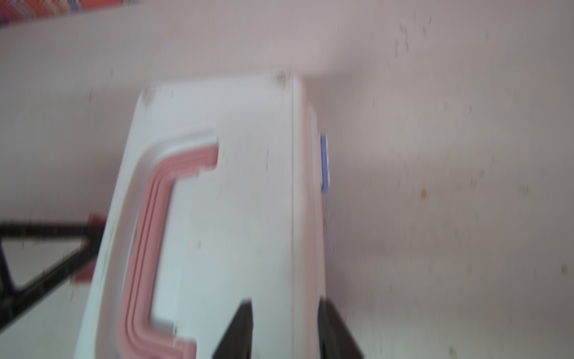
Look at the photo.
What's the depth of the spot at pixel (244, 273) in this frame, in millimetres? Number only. 140
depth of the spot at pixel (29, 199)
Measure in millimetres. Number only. 332
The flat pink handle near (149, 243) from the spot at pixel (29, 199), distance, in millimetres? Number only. 326
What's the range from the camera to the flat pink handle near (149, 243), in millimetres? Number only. 165
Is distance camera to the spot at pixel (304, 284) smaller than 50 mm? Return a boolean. false
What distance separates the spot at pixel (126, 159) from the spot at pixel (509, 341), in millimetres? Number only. 353
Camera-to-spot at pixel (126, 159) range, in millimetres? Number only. 186
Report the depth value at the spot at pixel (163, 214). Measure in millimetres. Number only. 173
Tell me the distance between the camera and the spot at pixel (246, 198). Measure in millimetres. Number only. 155
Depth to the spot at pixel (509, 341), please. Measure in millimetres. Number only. 205
